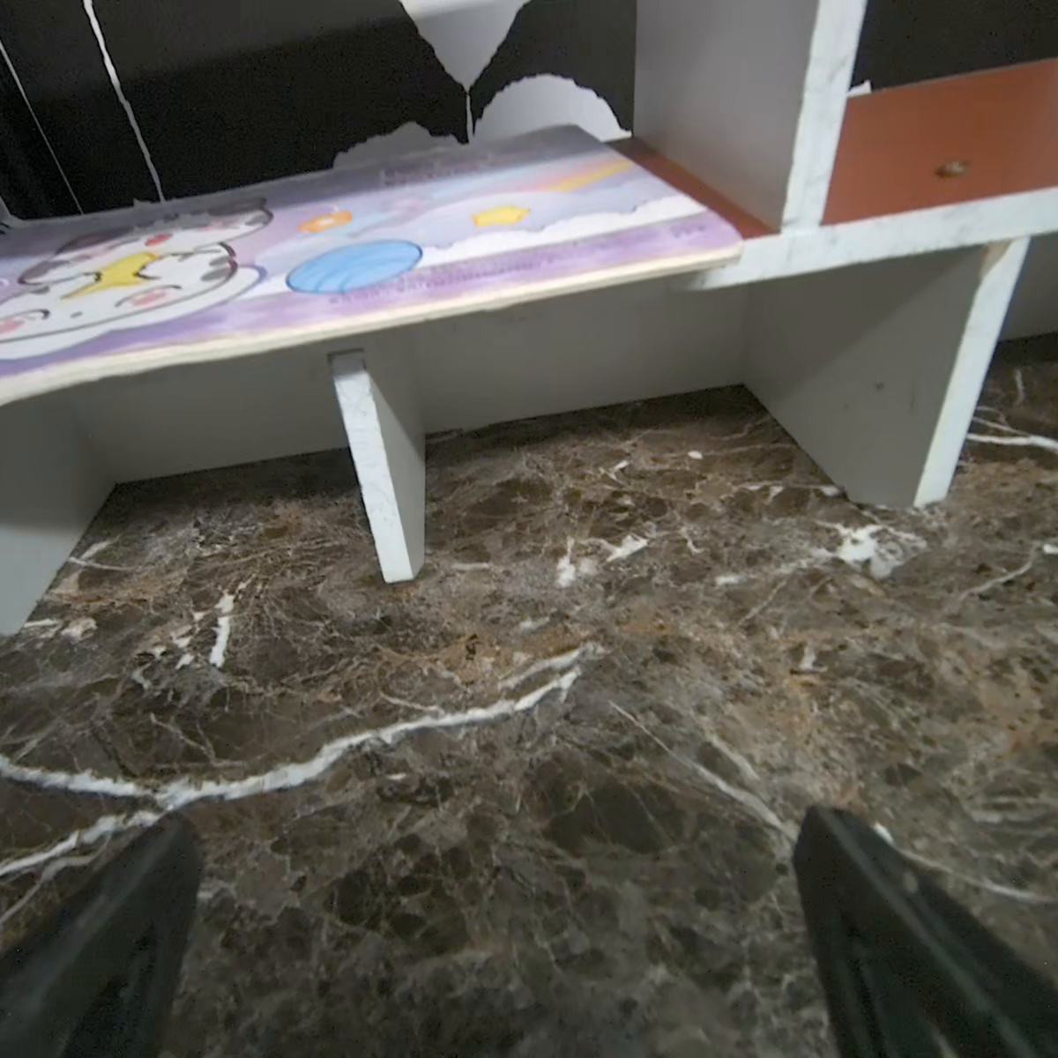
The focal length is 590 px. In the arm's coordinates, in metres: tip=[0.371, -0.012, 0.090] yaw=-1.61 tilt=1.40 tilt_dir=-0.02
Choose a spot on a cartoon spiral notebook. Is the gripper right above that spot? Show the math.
Cartoon spiral notebook: pixel (437, 233)
Where the gripper would land: (525, 1018)
Error right in the picture ≈ -0.004 m
Error up in the picture ≈ 0.146 m
Picture right, in the arm's axes = (cos(yaw), sin(yaw)) = (cos(-1.61), sin(-1.61)) = (-0.039, -0.999)
Picture up, in the arm's axes = (-sin(yaw), cos(yaw)) = (0.999, -0.039)
Move = error right × picture right + error up × picture up = -0.004 × (-0.039, -0.999) + 0.146 × (0.999, -0.039) = (0.146, -0.002) m
Goal = tip + move = (0.371, -0.012) + (0.146, -0.002) = (0.517, -0.014) m
Distance to move = √(0.146² + (-0.002)²) = 0.146 m
Lined up (within 0.02 m)? 0.146 ≥ 0.02, so no
